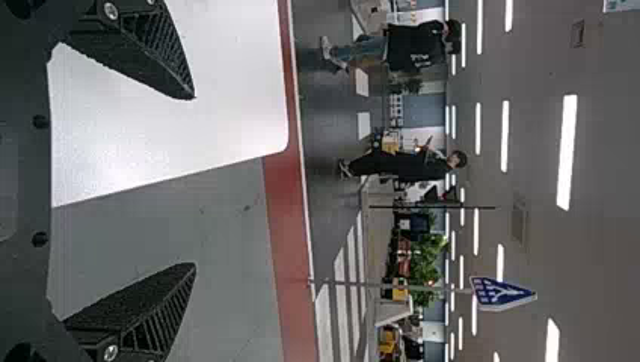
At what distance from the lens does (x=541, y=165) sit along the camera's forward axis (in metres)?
4.332

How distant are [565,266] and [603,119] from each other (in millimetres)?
1726

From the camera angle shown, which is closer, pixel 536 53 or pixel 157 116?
pixel 157 116

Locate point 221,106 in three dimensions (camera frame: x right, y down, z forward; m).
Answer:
(-0.125, -0.088, 0.392)

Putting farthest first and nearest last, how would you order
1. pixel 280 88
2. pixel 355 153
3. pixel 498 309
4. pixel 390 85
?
1. pixel 390 85
2. pixel 355 153
3. pixel 498 309
4. pixel 280 88

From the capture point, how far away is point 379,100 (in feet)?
35.955

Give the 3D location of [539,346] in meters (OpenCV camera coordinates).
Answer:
(2.955, 2.296, 4.468)

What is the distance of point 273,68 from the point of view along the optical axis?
1.788 feet

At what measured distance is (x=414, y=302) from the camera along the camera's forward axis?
1002.5 cm

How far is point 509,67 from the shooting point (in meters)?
5.655

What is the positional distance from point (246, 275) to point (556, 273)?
379.6 cm

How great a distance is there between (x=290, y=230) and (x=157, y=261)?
1.622m

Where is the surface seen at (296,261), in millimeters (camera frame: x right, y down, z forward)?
(-265, 770, 3071)

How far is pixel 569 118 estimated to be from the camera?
346.4 centimetres

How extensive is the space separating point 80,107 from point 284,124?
366 millimetres

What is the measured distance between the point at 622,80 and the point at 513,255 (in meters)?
3.684

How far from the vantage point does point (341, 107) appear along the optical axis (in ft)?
17.237

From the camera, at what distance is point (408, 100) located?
1308.8cm

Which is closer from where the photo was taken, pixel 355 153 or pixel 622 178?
pixel 622 178

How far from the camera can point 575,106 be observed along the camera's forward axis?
11.056 ft

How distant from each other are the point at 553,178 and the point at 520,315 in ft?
8.461

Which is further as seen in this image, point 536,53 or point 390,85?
point 390,85

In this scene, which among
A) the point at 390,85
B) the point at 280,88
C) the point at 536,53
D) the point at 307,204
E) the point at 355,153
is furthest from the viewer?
the point at 390,85
